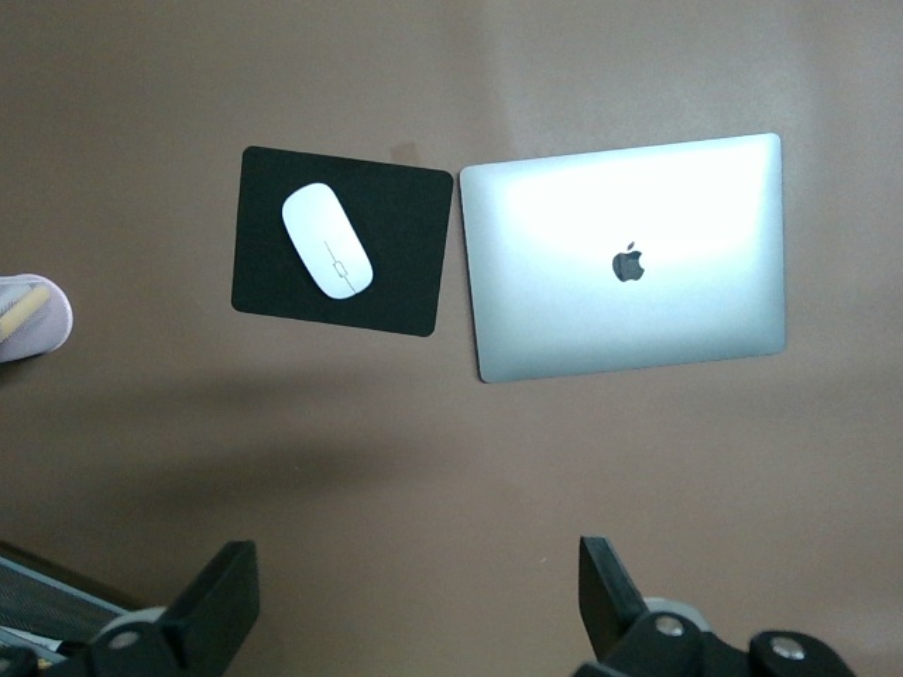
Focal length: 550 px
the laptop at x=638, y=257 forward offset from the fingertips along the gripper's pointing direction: 37.5 centimetres
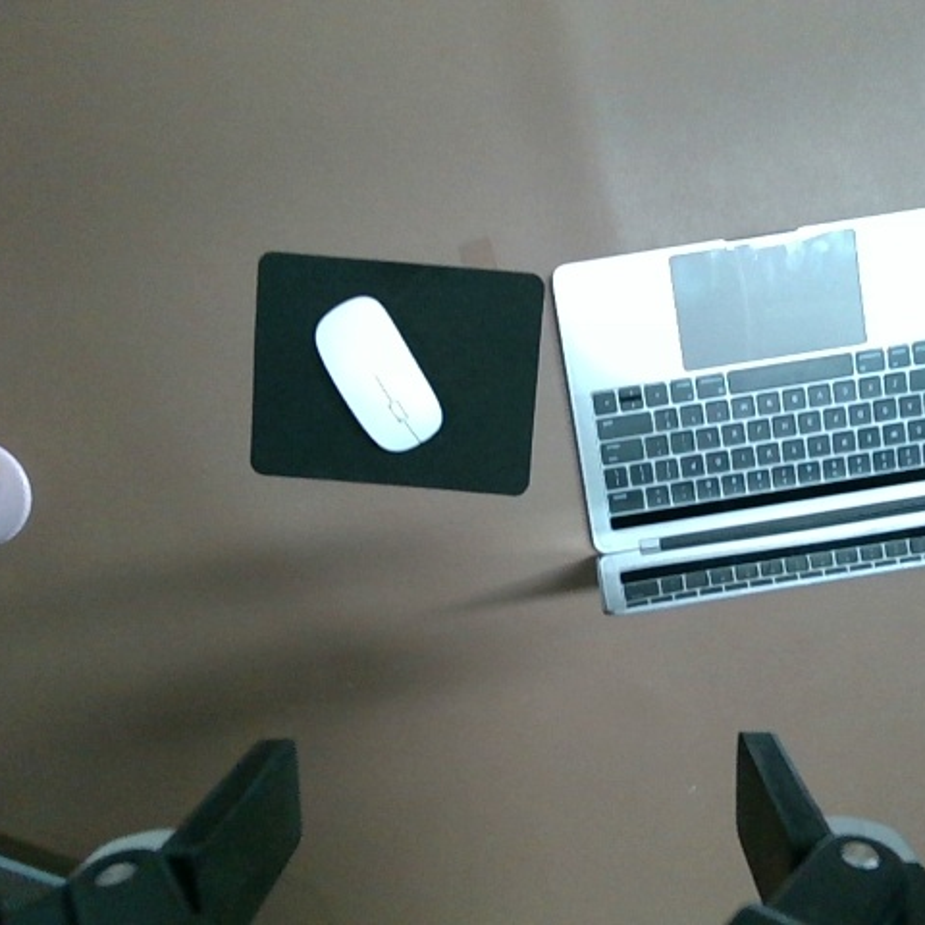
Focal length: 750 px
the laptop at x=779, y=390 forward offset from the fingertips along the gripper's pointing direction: 38.8 centimetres
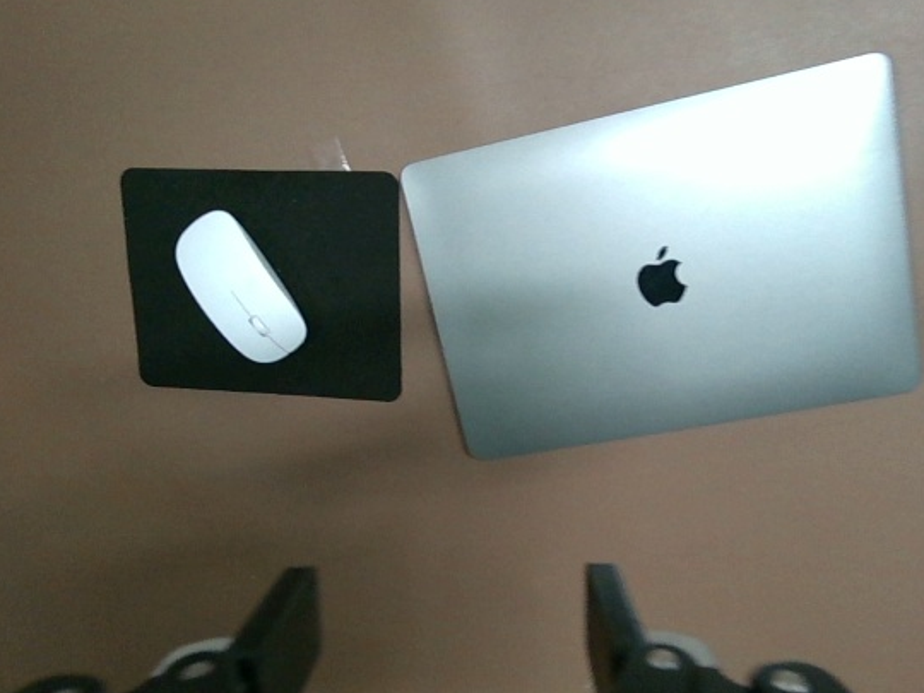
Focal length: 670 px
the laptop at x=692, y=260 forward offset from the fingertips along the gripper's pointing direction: 27.2 centimetres
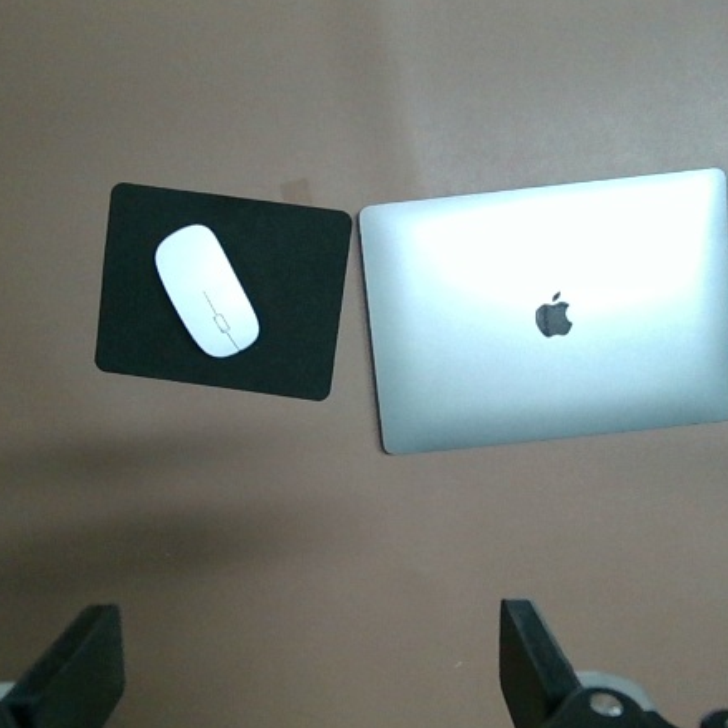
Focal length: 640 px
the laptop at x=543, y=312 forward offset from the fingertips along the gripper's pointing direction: 38.3 centimetres
